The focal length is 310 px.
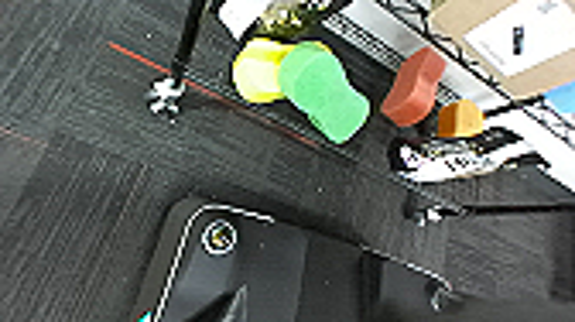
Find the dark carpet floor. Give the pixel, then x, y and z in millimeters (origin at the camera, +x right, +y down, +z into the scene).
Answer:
(77,190), at (-457, 46, 676)

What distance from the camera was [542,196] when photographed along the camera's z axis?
4.931ft

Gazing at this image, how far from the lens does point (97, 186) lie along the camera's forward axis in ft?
2.28

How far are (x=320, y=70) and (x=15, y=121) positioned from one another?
648mm

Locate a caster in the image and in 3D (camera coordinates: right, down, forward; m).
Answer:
(165, 94), at (-0.269, -0.173, 0.701)

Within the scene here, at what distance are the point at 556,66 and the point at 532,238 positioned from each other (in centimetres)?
143.5

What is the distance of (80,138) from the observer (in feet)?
2.28

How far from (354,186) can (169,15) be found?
746mm

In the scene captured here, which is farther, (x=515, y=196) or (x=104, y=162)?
(x=515, y=196)

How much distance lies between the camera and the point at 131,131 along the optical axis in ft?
2.45

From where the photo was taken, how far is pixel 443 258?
3.709ft

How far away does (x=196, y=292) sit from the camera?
47.7 centimetres

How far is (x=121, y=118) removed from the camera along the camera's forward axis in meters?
0.74

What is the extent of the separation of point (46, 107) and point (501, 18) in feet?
2.73

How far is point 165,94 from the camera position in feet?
2.30

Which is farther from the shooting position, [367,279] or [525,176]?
[525,176]

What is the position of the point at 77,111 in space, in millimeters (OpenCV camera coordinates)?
(-474, -134, 701)

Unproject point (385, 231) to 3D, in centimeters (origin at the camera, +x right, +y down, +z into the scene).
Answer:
(34.3, 20.8, 103.5)

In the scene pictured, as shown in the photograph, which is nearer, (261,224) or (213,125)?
(261,224)
